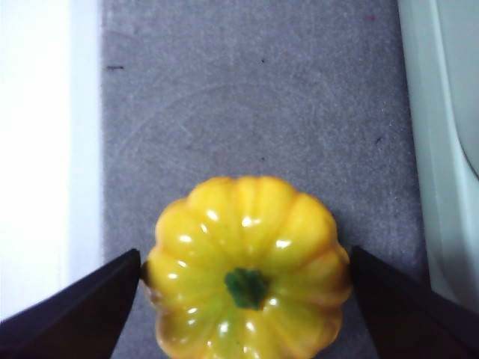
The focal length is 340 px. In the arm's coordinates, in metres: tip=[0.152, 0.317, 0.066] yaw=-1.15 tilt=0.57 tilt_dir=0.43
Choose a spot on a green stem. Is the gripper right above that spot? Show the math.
Green stem: at (247, 289)
Where the gripper would land: (248, 259)
Offset right in the picture ≈ -0.001 m
Offset up in the picture ≈ -0.007 m
Picture right, in the arm's axes = (cos(yaw), sin(yaw)) = (cos(-1.15), sin(-1.15)) = (0.408, -0.913)
Picture up, in the arm's axes = (-sin(yaw), cos(yaw)) = (0.913, 0.408)
Move = offset right × picture right + offset up × picture up = -0.001 × (0.408, -0.913) + (-0.007) × (0.913, 0.408) = (-0.007, -0.002) m
New position = tip + move = (0.152, 0.317) + (-0.007, -0.002) = (0.145, 0.315) m
Length of the move = √((-0.007)² + (-0.002)²) = 0.007 m
Lined up (within 0.02 m)? 0.007 < 0.02, so yes
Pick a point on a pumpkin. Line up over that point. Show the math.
Pumpkin: at (247, 224)
Where the gripper would land: (248, 259)
Offset right in the picture ≈ -0.001 m
Offset up in the picture ≈ 0.012 m
Picture right, in the arm's axes = (cos(yaw), sin(yaw)) = (cos(-1.15), sin(-1.15)) = (0.408, -0.913)
Picture up, in the arm's axes = (-sin(yaw), cos(yaw)) = (0.913, 0.408)
Move = offset right × picture right + offset up × picture up = -0.001 × (0.408, -0.913) + 0.012 × (0.913, 0.408) = (0.011, 0.006) m
New position = tip + move = (0.152, 0.317) + (0.011, 0.006) = (0.163, 0.323) m
Length of the move = √(0.011² + 0.006²) = 0.013 m
Lined up to begin with (within 0.02 m)? 0.013 < 0.02, so yes
